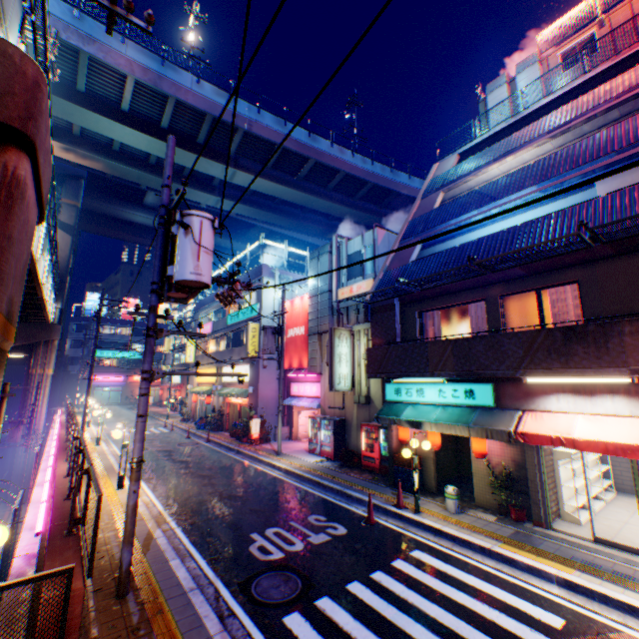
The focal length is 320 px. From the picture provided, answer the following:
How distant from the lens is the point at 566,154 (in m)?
10.8

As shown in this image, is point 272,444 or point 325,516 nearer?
point 325,516

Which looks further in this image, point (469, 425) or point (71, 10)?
point (71, 10)

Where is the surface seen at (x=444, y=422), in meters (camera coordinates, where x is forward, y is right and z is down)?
(10.41, 4.08, 3.37)

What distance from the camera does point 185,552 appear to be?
800 centimetres

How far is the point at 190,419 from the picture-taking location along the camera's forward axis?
3300 cm

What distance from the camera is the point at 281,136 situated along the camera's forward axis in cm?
2831

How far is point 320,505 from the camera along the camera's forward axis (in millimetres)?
11125

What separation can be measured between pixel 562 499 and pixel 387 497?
5254 millimetres

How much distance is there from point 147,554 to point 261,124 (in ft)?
97.9

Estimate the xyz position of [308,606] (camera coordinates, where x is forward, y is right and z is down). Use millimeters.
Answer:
(6113, -220, 5492)

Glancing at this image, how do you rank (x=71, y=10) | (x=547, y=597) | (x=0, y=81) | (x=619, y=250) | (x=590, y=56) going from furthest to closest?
(x=71, y=10) → (x=590, y=56) → (x=619, y=250) → (x=547, y=597) → (x=0, y=81)

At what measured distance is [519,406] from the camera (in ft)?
31.0

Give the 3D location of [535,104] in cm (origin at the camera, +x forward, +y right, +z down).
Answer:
(1538, 1041, -1036)

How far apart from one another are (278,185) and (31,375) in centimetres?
2871

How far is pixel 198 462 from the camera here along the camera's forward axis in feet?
55.6

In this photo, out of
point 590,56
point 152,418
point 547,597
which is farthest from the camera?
point 152,418

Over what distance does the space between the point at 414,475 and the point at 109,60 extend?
2987cm

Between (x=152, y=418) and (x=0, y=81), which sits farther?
(x=152, y=418)

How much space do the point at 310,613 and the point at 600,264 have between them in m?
10.7

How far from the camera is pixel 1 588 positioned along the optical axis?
409cm

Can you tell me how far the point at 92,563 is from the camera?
4.84 metres

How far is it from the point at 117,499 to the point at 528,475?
43.5ft
